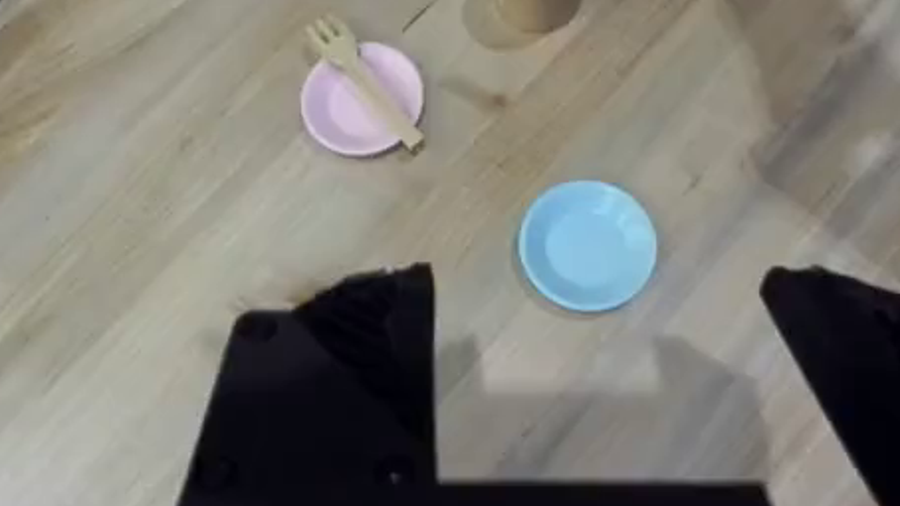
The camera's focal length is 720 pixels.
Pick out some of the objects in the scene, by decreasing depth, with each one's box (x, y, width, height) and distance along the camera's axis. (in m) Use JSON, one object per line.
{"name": "pink plate", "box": [301, 42, 123, 115], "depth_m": 0.469}
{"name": "wooden fork", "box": [305, 16, 119, 137], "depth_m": 0.467}
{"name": "light blue plate", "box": [517, 181, 141, 131], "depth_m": 0.428}

